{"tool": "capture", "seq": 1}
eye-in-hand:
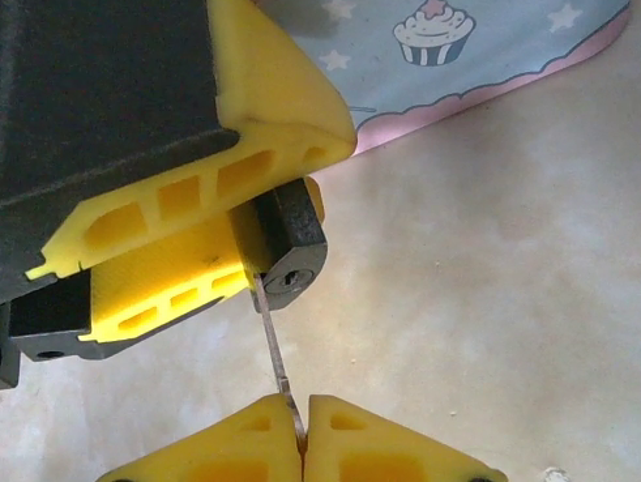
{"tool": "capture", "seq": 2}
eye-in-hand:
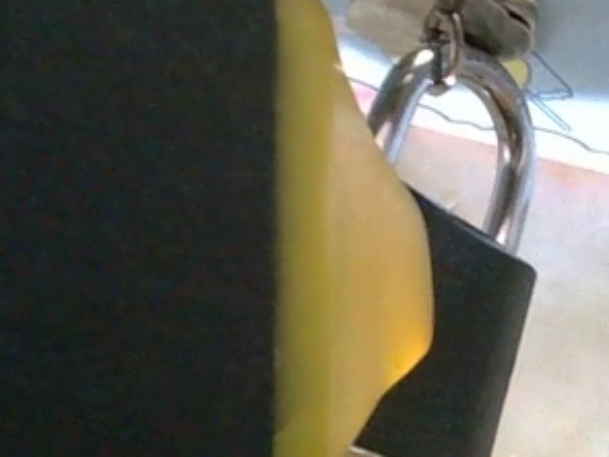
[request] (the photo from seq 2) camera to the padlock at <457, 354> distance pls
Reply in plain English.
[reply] About 8.8cm from the camera.
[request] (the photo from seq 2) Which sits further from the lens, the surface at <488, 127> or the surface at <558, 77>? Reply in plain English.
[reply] The surface at <488, 127> sits farther back.
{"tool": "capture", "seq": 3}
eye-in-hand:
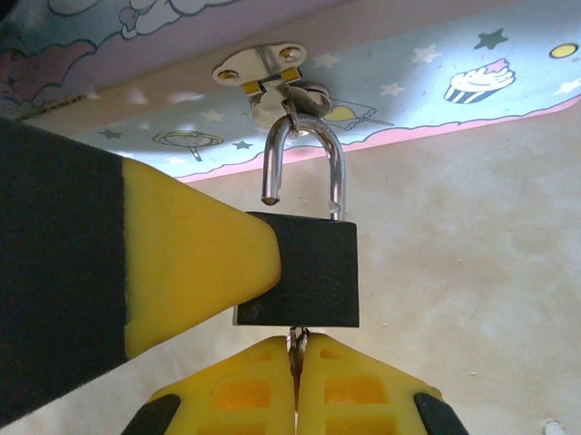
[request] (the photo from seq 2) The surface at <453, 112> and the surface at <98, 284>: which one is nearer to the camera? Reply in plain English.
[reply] The surface at <98, 284> is in front.
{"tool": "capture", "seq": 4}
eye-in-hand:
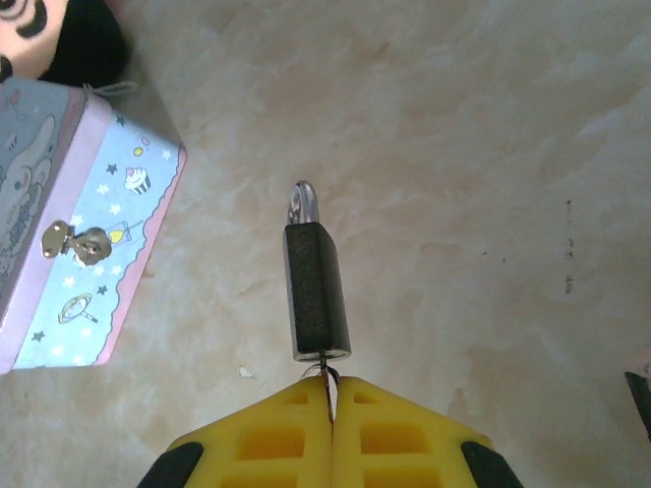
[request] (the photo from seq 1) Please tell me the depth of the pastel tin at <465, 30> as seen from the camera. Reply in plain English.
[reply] Close to 11.9cm.
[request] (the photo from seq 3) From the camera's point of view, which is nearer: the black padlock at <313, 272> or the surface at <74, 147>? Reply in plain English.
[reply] It's the surface at <74, 147>.
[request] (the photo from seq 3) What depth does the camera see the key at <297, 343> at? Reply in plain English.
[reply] The depth is 8.5cm.
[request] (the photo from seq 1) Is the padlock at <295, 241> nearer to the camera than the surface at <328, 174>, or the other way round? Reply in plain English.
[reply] Pretty sure it's the padlock at <295, 241>.
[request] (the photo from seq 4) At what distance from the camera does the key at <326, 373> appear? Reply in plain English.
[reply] Approximately 9.1cm.
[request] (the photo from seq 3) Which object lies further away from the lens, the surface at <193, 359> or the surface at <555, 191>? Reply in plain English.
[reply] I think the surface at <193, 359>.
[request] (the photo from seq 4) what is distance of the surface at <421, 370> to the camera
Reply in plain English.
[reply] Looks like 17.3cm.
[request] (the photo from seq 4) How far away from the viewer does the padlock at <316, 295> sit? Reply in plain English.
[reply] The depth is 8.9cm.
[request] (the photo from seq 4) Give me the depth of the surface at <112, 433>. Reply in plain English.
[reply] The surface at <112, 433> sits about 26.2cm away.
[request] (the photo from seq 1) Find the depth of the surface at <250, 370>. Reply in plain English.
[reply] It's about 15.5cm away.
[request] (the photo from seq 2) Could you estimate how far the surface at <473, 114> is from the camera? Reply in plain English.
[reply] I'd say 12.5cm.
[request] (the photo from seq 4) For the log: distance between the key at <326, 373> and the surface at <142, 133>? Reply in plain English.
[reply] Roughly 22.4cm.
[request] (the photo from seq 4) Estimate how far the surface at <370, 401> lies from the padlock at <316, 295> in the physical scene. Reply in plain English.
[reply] Best guess: 2.5cm.
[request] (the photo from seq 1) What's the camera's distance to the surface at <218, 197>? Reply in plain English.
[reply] Approximately 9.6cm.
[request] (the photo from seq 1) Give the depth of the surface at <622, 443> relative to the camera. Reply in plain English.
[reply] The depth is 9.3cm.
